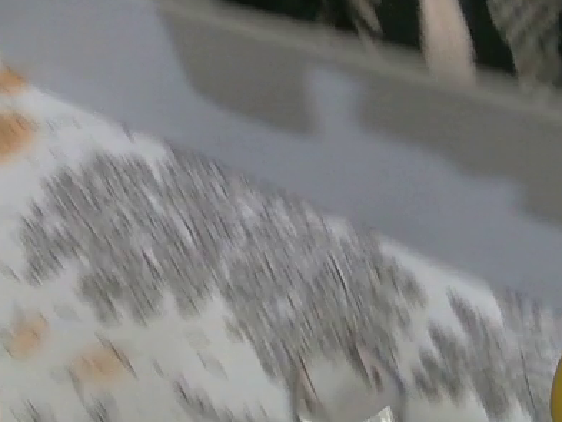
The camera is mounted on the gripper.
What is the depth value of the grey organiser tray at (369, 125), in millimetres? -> 138 millimetres
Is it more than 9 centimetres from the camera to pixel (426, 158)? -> yep
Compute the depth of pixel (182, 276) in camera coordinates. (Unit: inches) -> 7.3 inches
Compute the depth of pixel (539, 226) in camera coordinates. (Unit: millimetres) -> 135 millimetres
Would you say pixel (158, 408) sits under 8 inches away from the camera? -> yep
